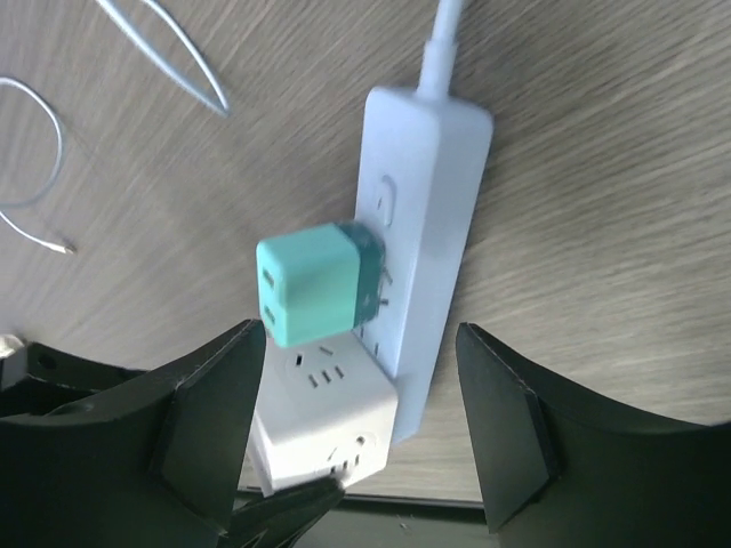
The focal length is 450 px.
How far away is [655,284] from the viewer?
0.534 feet

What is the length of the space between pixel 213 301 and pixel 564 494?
0.977 ft

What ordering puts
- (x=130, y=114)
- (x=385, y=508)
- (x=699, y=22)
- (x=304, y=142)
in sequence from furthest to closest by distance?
(x=385, y=508), (x=130, y=114), (x=304, y=142), (x=699, y=22)

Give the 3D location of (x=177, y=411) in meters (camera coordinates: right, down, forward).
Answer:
(-0.034, 0.025, 0.081)

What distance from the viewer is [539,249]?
180 mm

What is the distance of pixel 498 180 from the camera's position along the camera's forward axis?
0.578 feet

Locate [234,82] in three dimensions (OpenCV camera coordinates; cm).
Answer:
(-6.7, -9.6, 22.3)

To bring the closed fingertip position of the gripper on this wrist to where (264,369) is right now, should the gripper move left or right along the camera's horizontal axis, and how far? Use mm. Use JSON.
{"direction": "left", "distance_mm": 42}

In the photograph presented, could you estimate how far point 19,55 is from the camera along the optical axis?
0.314 m

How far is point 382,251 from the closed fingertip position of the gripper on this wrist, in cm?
3.6

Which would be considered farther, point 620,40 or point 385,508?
point 385,508

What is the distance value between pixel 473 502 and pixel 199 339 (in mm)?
240

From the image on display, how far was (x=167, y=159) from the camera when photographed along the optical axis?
28.0cm

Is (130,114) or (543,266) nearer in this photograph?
(543,266)

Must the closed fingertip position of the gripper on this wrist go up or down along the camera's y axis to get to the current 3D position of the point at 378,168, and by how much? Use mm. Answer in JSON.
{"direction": "up", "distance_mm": 56}

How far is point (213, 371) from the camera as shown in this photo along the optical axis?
99 mm

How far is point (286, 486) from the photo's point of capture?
0.185 m

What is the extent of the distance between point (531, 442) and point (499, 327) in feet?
0.429

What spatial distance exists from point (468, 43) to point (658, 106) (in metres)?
0.066

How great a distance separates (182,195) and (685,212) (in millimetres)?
269

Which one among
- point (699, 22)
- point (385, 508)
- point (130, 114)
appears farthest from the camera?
point (385, 508)

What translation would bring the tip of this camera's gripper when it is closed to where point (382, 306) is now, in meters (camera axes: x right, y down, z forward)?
(0.009, -0.004, 0.037)

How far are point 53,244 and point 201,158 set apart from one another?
9.88 inches

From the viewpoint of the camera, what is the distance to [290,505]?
18.0 centimetres

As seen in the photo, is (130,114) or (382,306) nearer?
(382,306)

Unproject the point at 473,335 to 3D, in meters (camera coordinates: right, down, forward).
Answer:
(0.030, 0.017, 0.124)

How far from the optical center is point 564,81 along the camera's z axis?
149 millimetres
